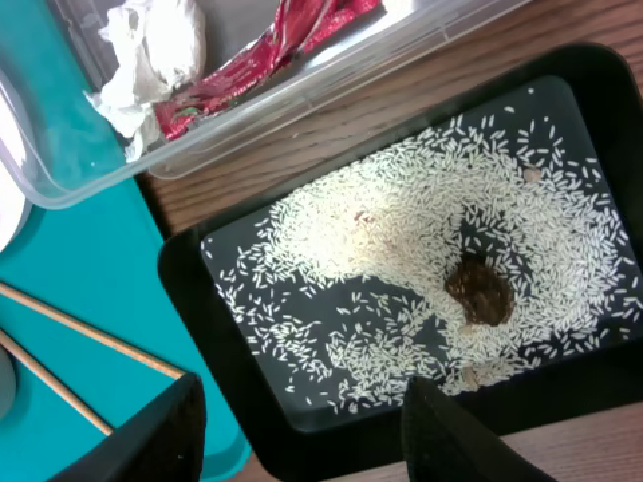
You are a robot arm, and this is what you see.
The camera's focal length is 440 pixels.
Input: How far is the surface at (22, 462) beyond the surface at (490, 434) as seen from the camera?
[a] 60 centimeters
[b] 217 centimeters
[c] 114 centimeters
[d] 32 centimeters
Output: d
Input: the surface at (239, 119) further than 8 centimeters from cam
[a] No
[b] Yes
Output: b
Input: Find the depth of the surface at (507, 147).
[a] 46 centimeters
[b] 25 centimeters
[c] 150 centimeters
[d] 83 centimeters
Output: b
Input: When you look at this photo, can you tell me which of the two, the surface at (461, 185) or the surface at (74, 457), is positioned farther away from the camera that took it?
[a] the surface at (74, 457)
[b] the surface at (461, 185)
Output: a
